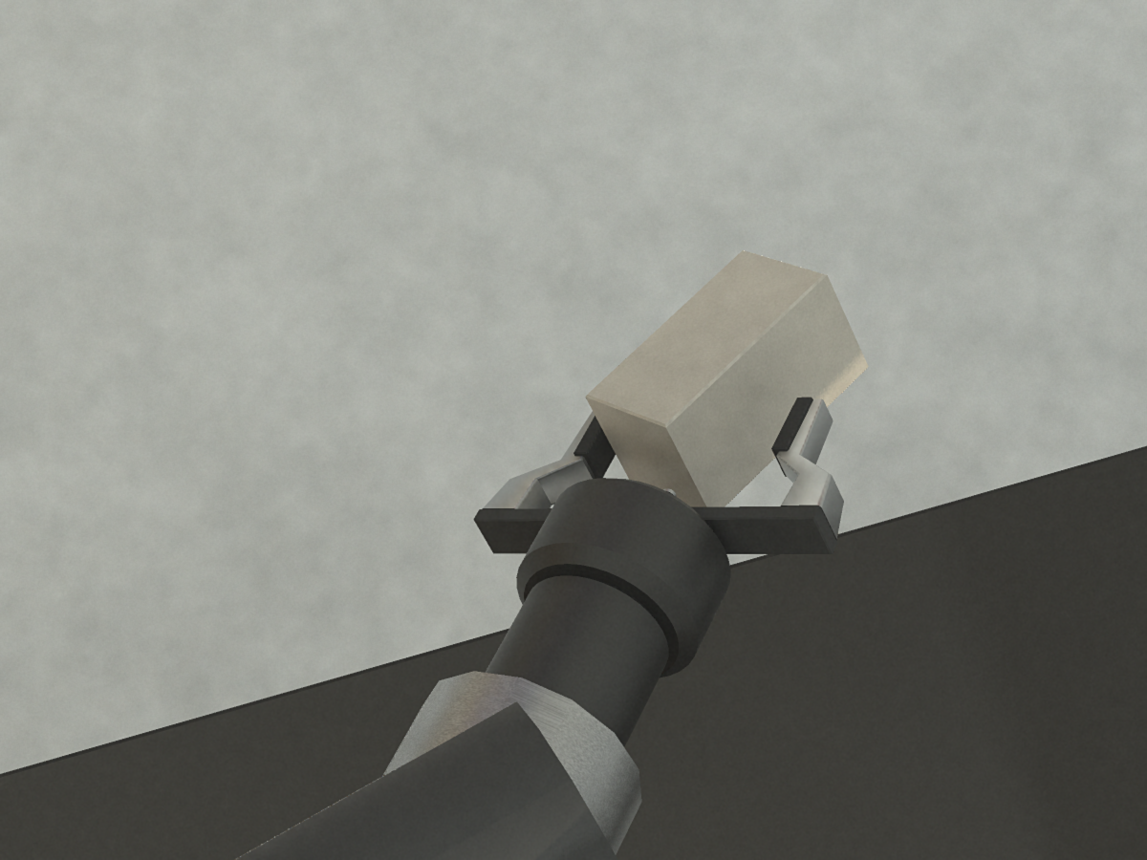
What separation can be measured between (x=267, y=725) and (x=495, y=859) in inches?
11.58

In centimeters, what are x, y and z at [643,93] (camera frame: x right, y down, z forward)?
(4.7, -22.4, 181.7)

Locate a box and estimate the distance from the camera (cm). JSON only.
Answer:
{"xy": [726, 378], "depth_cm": 93.1}

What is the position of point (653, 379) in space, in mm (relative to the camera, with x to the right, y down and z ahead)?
(28, -17, 942)

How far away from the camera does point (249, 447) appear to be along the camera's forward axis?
173.9 centimetres

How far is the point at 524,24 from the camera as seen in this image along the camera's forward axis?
72.22 inches

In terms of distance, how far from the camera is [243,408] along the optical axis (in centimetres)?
174.7

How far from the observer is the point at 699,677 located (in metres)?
1.05

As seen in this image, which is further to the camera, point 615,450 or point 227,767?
point 227,767

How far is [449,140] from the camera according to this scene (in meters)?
1.81

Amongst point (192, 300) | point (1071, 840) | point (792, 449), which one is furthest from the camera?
point (192, 300)

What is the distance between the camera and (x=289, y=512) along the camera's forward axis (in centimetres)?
172.4

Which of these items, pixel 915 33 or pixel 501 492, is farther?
pixel 915 33

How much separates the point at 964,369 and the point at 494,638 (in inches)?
29.76

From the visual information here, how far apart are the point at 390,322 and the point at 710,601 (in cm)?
90.1

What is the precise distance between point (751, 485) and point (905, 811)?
70.0cm

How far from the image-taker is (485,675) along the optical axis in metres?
0.83

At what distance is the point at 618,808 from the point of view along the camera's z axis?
828 millimetres
